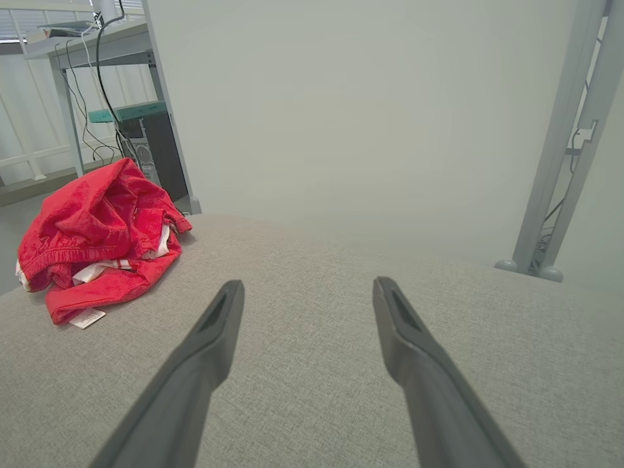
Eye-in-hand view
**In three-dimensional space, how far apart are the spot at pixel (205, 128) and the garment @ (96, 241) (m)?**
~0.683 m

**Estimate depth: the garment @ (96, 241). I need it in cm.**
~35.1 cm

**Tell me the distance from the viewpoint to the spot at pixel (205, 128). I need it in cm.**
~95.2 cm

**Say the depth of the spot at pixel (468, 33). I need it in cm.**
~53.6 cm

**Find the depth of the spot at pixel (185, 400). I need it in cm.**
~6.2 cm

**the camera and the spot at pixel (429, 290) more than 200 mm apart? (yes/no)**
yes

